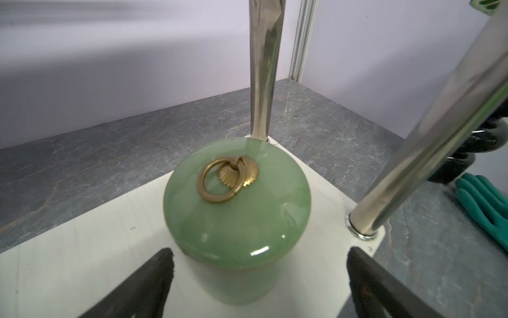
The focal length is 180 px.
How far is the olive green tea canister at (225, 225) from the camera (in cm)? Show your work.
True span ≈ 7.0 cm
Edge pixels: (182, 250), (306, 180)
Apparent span = √((306 - 182)² + (250 - 180)²) = 142 px
Distance = focal length · true span / apparent span = 180 · 7.0 / 142 = 8.9 cm
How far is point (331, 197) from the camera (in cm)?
20.1
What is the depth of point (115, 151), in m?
0.321
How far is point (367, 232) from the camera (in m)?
0.168
